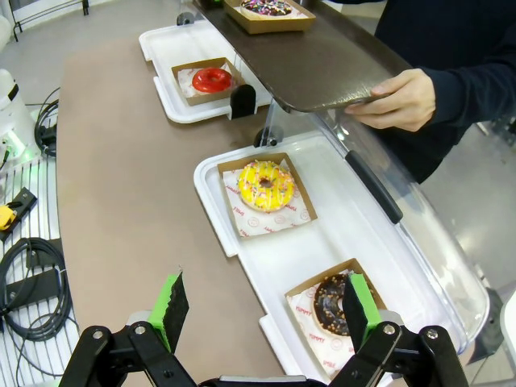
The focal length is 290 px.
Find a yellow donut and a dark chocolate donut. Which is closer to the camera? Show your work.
Yellow donut: pixel (266, 185), depth: about 47.8 cm
Dark chocolate donut: pixel (330, 290), depth: about 38.6 cm
Comparison: 38.6 < 47.8
Answer: dark chocolate donut
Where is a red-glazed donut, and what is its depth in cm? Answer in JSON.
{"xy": [212, 80], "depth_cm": 61.2}
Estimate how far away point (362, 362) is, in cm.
7.2
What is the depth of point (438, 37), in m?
0.41
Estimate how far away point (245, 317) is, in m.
0.39
